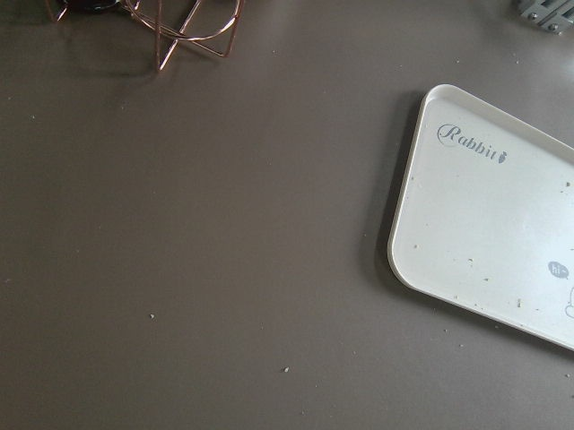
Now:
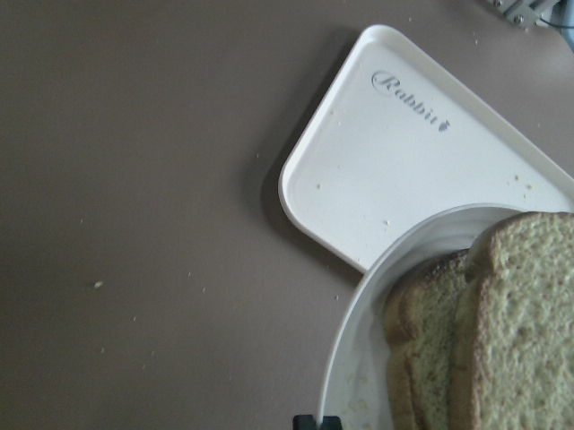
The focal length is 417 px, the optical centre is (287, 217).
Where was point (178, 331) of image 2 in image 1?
[346, 388]
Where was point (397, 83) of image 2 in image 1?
[458, 131]
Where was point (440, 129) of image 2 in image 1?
[500, 161]
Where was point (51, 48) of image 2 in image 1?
[204, 194]
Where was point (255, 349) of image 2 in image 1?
[398, 387]
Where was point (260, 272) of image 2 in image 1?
[389, 329]
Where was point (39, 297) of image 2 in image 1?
[254, 388]
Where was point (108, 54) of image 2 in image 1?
[242, 184]
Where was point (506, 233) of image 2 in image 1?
out of view
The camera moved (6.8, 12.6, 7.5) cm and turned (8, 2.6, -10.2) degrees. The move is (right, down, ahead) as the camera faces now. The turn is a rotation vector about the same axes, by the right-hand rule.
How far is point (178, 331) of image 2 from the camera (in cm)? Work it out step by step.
Same point in image 1: (346, 388)
Lens distortion: small
With the camera's turn undone = (346, 388) rotated by (-8, -2.6, 10.2) degrees = (292, 466)
Disparity in y = 466 - 331 = 135 px
Pixels from centre = 466 - 217 = 249 px
Depth = (focal length · move down - pixels from centre · move ahead) / disparity = (417 · 12.6 - 249 · 7.5) / 135 = (5254.2 - 1867.5) / 135 = 3386.7 / 135 = 25.1 cm
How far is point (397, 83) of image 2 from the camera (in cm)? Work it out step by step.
Same point in image 1: (458, 131)
Lens distortion: small
With the camera's turn undone = (458, 131) rotated by (-8, -2.6, 10.2) degrees = (441, 220)
Disparity in y = 220 - 83 = 137 px
Pixels from centre = 220 - 217 = 3 px
Depth = (focal length · move down - pixels from centre · move ahead) / disparity = (417 · 12.6 - 3 · 7.5) / 137 = (5254.2 - 22.5) / 137 = 5231.7 / 137 = 38.2 cm
